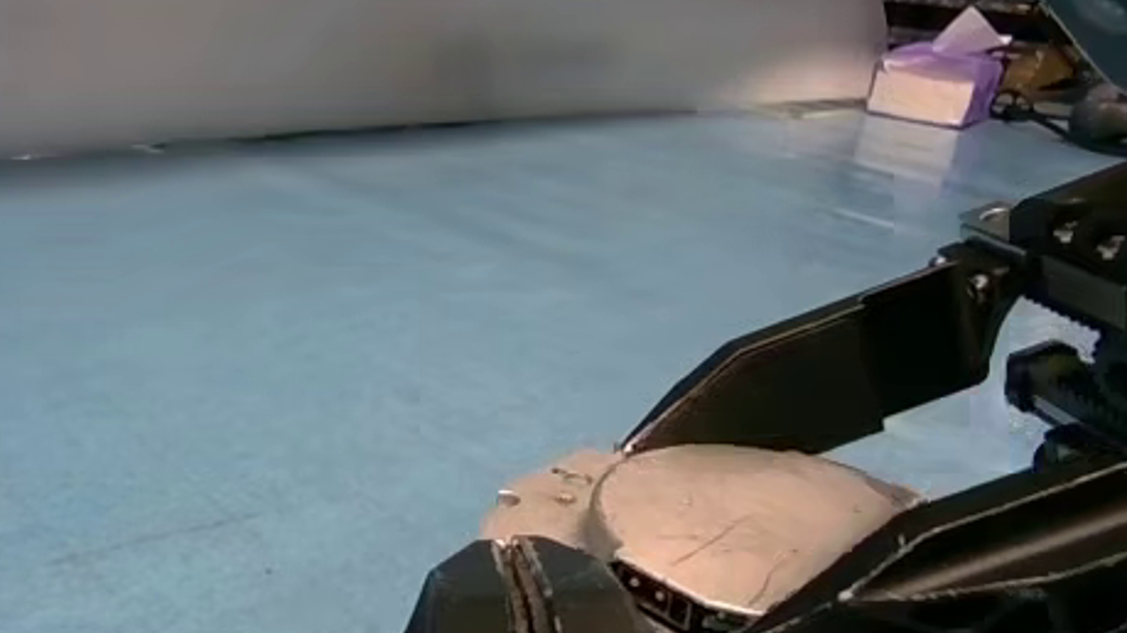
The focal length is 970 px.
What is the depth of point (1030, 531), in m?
0.116
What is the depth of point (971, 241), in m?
0.173
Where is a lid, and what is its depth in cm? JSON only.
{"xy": [737, 523], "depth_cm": 14.6}
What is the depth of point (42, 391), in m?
0.294
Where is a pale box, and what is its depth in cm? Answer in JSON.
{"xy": [936, 82], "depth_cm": 85.5}
